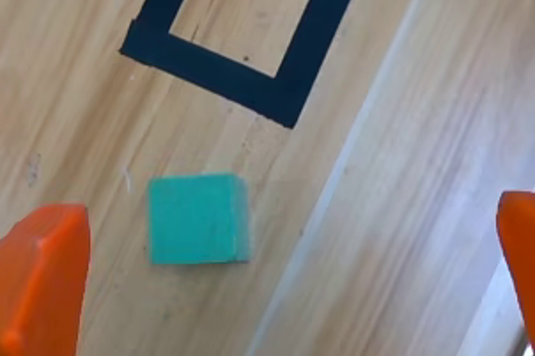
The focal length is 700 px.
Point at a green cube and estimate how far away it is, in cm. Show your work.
Location: (197, 213)
Edge pixels: (196, 176), (200, 263)
Size in the image = √((200 - 196)² + (263 - 176)²) = 87 px
True size ≈ 3.9 cm
Depth = focal length · true size / size in the image = 700 · 3.9 / 87 = 31.4 cm
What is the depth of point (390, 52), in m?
0.352
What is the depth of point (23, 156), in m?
0.376
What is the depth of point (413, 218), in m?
0.342
